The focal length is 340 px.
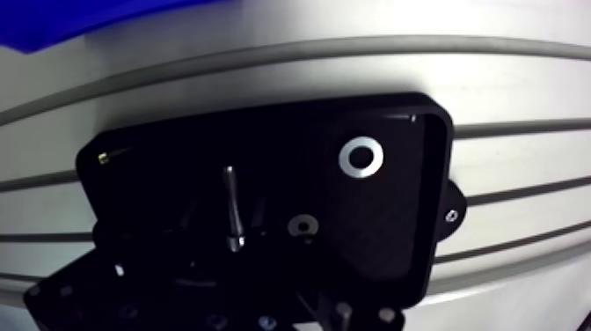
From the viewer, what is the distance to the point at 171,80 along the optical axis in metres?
0.157

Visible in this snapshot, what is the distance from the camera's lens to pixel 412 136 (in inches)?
6.59

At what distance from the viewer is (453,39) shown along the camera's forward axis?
15.0cm

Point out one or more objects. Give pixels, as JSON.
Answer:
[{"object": "smaller ring", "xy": [303, 226]}]

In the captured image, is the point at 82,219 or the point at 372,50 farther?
the point at 82,219

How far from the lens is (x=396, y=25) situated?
0.469ft

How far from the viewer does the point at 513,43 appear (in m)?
0.149

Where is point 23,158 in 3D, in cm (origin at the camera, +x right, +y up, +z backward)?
(-18.2, 1.1, -17.5)

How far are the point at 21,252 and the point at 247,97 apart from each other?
248mm

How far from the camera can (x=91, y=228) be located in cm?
20.1

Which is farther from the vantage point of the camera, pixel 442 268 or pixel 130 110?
pixel 442 268

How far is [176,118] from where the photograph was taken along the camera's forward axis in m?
0.166

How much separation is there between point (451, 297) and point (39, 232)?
33.0 cm

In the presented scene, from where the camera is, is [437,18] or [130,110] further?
[130,110]

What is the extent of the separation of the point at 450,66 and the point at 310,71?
7.3 centimetres

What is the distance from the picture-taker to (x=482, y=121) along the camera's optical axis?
168mm

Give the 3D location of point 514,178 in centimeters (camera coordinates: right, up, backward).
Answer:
(14.8, -0.2, -18.8)

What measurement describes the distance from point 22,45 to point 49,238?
0.573 feet
